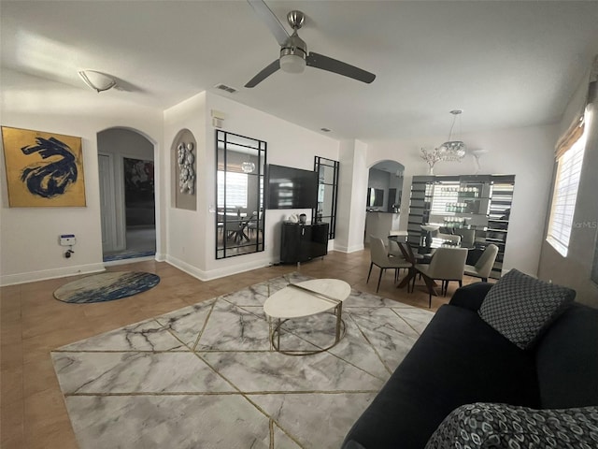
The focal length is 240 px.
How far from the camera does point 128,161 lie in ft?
19.1

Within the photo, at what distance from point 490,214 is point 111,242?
25.3 ft

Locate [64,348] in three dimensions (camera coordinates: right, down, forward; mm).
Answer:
(-2003, 1060, 2080)

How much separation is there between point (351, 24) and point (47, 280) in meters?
5.01

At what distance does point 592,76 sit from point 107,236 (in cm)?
748

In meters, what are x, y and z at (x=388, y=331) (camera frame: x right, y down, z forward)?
(0.93, 1.12, 2.54)

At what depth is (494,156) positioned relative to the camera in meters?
4.72

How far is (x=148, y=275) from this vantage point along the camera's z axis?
3895 mm

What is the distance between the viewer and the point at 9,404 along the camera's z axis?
1.54 metres

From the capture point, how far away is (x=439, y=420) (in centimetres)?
103

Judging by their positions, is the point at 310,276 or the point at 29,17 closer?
the point at 29,17

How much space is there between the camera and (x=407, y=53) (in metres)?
2.37

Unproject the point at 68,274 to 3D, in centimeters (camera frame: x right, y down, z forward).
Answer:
(-354, 77, 374)

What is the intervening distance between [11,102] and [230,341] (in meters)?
4.13

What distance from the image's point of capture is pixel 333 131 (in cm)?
532

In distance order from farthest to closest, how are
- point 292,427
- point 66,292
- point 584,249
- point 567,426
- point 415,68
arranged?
point 66,292 > point 415,68 > point 584,249 > point 292,427 > point 567,426

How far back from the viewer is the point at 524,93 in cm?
306

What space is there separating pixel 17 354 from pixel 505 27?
4781 mm

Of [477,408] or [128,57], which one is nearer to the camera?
[477,408]

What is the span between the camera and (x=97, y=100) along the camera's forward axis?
3.71 metres

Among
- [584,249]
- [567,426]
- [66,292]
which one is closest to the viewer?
[567,426]

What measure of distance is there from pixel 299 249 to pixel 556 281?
11.7ft

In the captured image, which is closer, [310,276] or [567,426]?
[567,426]
